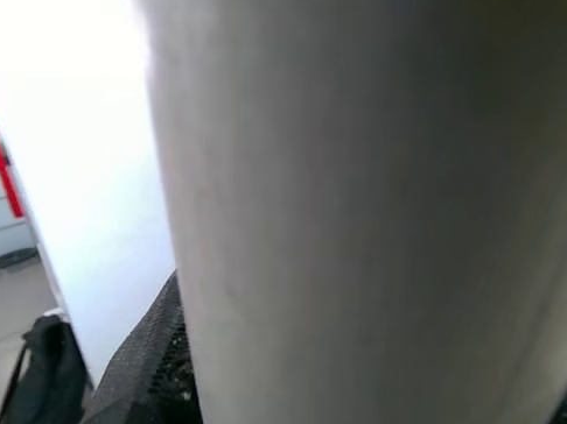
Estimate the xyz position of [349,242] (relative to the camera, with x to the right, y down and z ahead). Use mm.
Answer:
(7, 3, 49)

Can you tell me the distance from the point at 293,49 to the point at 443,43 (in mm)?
13

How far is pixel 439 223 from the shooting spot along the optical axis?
0.05m

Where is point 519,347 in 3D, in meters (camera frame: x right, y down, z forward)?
(0.027, 0.016, 0.055)

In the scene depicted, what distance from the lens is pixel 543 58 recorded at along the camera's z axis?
0.04m

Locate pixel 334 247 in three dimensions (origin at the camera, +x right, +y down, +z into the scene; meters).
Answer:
(0.005, 0.004, 0.050)

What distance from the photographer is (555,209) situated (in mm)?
47

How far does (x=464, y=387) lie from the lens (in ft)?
0.19

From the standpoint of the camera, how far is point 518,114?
4.2cm

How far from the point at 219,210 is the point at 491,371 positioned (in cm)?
3.7

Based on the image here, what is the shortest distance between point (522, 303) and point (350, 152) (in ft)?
0.09

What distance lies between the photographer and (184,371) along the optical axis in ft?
0.21

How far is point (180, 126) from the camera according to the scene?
0.176ft

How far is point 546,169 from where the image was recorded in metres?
0.04

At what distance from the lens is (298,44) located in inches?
1.69

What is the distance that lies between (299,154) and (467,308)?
0.080 feet
